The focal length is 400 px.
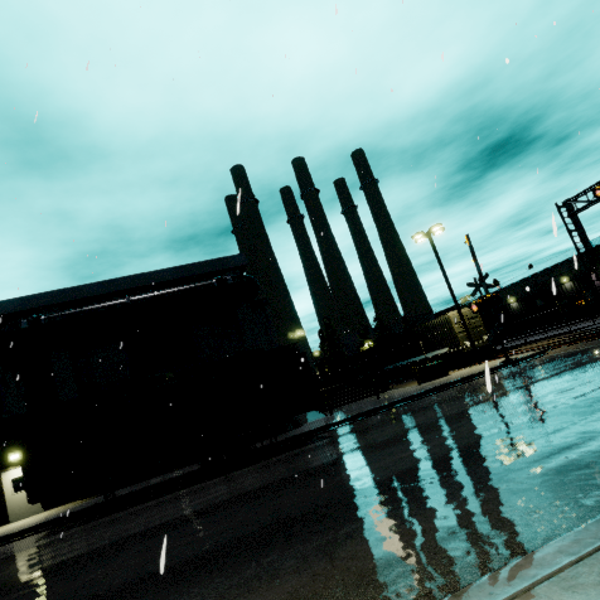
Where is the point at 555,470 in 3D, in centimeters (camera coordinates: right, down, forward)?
(349, 239, 564)

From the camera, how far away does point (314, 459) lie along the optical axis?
12.1 metres

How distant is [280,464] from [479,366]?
18.1m

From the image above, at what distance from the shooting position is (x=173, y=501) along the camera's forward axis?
39.8 ft

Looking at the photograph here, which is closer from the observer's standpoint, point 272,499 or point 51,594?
point 51,594

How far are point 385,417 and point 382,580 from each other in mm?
13474

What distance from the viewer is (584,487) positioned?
4864mm

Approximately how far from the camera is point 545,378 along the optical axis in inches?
568

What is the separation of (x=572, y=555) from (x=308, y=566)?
294 cm

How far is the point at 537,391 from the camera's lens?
1237cm

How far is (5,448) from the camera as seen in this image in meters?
18.4

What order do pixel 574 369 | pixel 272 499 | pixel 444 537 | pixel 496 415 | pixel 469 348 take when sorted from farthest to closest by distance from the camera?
pixel 469 348, pixel 574 369, pixel 496 415, pixel 272 499, pixel 444 537

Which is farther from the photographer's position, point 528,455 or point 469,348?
point 469,348

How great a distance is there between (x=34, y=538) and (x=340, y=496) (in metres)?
12.3

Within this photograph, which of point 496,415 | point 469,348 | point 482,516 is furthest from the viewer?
point 469,348

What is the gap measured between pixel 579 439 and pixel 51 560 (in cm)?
1155

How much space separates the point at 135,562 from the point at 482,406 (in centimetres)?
1043

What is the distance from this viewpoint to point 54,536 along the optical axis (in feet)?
39.8

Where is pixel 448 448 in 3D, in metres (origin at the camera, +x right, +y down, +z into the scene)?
(3.14, 3.23, 8.65)

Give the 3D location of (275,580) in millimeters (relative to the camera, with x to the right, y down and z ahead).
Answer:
(-304, 3411, 4622)

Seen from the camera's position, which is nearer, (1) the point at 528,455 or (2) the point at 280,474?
(1) the point at 528,455

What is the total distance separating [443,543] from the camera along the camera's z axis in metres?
4.40

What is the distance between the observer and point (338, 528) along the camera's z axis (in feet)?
18.8
